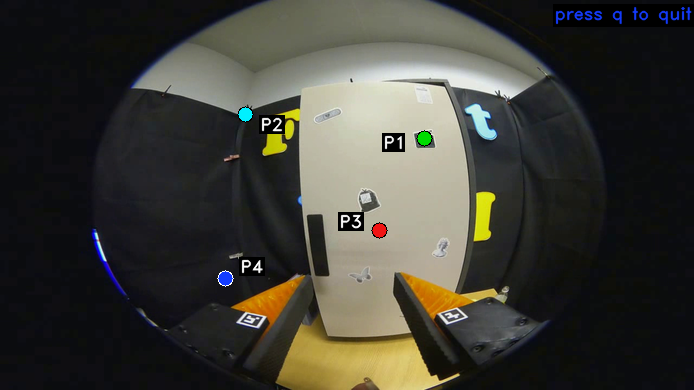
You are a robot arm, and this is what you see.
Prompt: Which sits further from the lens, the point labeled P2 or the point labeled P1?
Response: The point labeled P2, I'd say.

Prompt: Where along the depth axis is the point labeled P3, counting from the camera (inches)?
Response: About 12.7 inches from the camera.

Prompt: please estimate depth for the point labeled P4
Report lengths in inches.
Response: Its depth is about 26.6 inches.

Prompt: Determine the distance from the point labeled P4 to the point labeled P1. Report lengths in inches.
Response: Roughly 42.2 inches.

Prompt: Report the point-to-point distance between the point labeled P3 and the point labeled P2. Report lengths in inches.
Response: approx 46.4 inches

